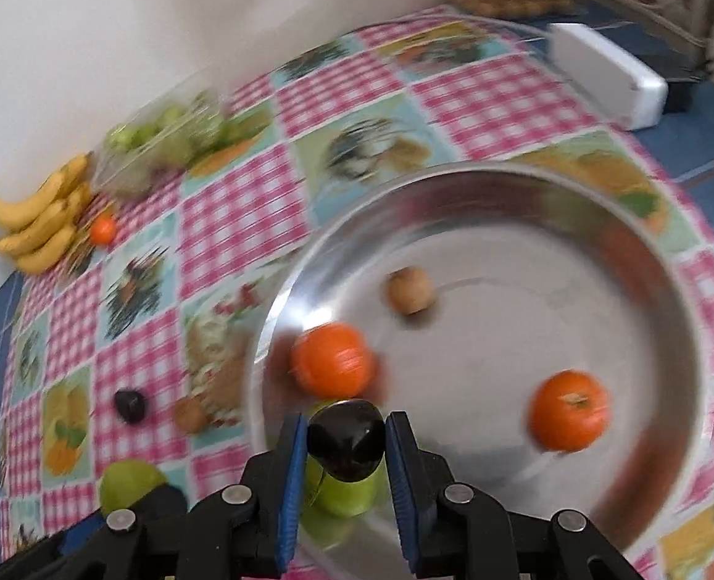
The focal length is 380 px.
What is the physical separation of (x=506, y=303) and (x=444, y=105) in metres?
0.19

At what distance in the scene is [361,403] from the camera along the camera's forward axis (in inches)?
4.85

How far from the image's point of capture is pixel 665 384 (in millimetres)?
135

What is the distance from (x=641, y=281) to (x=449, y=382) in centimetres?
11.8

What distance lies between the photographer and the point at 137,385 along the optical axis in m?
0.26

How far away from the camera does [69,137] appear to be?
0.41 meters

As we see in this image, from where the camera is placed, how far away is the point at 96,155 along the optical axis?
44.6 cm

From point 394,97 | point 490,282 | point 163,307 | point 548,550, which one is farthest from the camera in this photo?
point 394,97

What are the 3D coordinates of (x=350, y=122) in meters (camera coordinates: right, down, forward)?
(-0.005, -0.150, 0.314)

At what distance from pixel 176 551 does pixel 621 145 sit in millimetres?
326

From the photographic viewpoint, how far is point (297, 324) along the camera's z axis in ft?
0.70

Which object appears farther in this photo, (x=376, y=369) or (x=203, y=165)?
(x=203, y=165)

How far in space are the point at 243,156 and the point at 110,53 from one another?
0.28 metres

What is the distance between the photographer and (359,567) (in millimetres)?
134

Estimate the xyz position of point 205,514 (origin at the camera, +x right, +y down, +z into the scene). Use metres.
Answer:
(-0.031, 0.046, 0.063)

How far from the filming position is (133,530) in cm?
5.6

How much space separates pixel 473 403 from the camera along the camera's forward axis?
0.587 feet

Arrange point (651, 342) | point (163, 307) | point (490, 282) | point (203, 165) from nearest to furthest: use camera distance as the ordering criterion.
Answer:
1. point (651, 342)
2. point (490, 282)
3. point (163, 307)
4. point (203, 165)

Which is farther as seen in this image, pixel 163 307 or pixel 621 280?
pixel 163 307

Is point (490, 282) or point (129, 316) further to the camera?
point (129, 316)

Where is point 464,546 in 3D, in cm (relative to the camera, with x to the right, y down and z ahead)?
(2.2, 5.0, 6.1)

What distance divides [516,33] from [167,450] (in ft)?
1.65

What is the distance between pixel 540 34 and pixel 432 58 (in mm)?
116
